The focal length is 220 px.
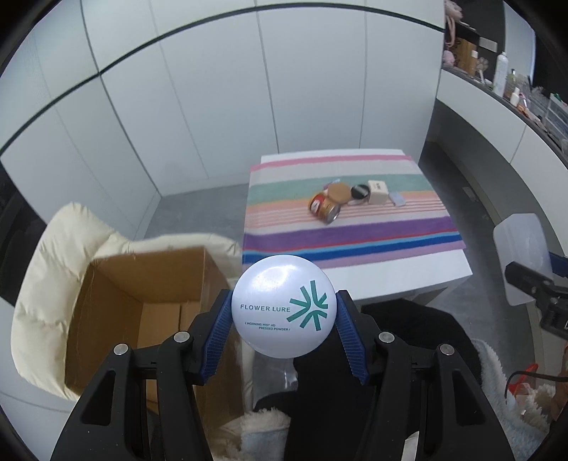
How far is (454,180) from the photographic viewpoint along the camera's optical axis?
3.975 feet

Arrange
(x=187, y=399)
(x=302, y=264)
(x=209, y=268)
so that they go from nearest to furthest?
(x=187, y=399) < (x=302, y=264) < (x=209, y=268)

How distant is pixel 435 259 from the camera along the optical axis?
0.436 m

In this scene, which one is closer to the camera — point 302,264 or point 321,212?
point 302,264

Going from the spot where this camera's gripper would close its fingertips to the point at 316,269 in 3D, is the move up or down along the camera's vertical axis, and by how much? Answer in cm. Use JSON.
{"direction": "up", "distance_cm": 1.9}

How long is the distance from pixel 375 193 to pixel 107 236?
0.720 metres

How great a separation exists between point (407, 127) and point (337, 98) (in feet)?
1.465

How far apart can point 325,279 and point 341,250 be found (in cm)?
38.7

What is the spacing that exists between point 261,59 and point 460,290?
1.429 metres

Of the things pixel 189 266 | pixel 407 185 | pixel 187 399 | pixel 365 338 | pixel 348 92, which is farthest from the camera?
pixel 348 92

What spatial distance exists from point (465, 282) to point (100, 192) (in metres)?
1.921

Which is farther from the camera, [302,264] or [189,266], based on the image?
[189,266]

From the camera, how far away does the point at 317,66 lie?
2.455ft

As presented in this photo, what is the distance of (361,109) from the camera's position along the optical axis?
91.5cm

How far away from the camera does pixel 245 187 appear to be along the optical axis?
132.0cm

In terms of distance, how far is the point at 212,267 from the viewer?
0.327 meters

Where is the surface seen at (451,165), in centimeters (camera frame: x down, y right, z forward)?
(-62.0, 139.8, 132.0)

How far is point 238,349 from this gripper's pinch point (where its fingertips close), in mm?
370

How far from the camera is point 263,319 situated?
0.104 m

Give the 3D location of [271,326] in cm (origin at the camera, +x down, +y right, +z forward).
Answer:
(4.3, -0.5, 10.3)

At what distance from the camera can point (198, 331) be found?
78 millimetres

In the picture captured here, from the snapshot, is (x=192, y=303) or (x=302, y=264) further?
(x=192, y=303)

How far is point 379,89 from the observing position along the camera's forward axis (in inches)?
31.82

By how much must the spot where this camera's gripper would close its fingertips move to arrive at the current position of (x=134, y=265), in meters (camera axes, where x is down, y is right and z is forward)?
(0.012, -0.277, 0.208)

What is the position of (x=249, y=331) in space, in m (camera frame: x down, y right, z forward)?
(0.046, -0.017, 0.103)

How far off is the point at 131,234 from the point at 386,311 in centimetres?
131.8

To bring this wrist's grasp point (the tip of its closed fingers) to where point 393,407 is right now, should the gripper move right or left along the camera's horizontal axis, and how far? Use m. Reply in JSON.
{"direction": "right", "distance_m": 0.031}
